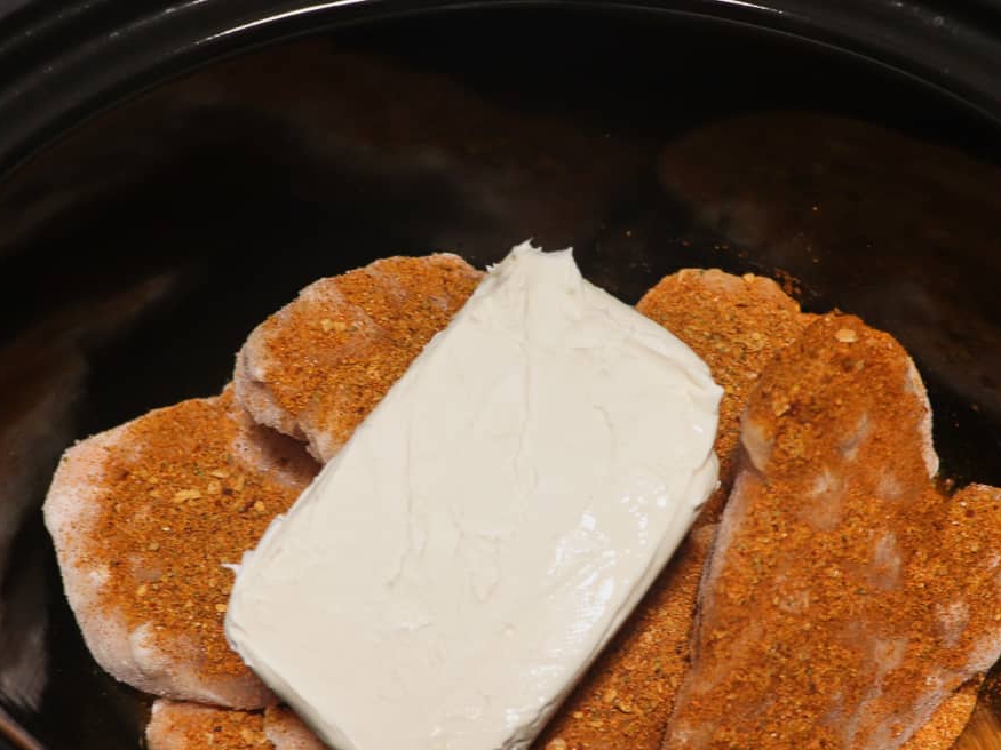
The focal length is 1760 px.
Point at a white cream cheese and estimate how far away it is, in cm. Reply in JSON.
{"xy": [481, 531], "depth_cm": 38.2}
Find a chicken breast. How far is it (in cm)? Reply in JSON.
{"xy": [823, 606], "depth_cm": 38.4}
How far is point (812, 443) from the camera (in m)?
0.391
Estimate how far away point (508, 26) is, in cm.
44.0
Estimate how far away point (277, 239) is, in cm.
46.4
